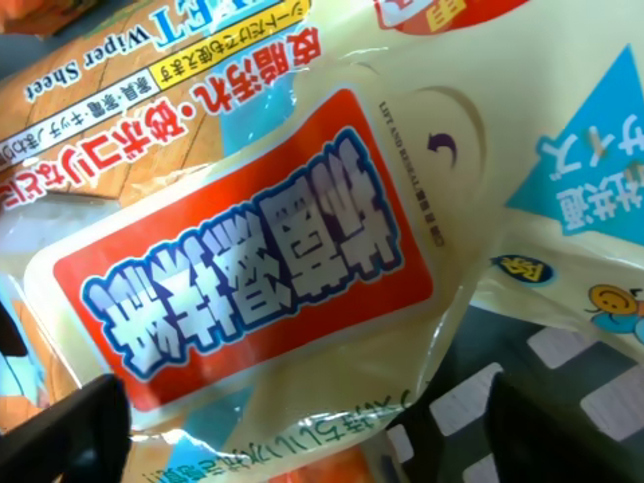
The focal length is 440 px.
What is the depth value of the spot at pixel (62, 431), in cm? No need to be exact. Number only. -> 7
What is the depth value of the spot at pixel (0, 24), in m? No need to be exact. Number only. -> 0.08
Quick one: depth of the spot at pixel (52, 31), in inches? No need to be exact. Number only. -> 4
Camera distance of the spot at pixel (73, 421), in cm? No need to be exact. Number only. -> 7
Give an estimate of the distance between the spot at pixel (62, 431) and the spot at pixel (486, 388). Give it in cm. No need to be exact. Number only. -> 11
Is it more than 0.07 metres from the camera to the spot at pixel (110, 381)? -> Yes
